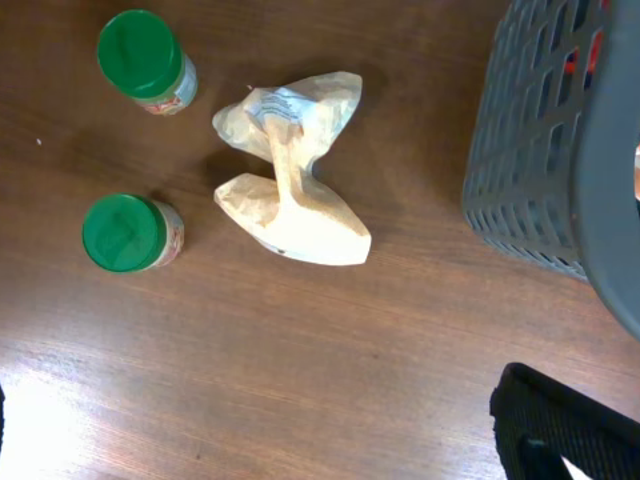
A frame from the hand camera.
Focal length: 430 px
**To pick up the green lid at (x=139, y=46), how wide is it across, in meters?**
0.071m

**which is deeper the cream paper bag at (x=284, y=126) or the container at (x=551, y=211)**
the cream paper bag

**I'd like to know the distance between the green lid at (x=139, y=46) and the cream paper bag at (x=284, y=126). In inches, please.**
5.3in

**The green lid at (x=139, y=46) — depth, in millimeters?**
352mm

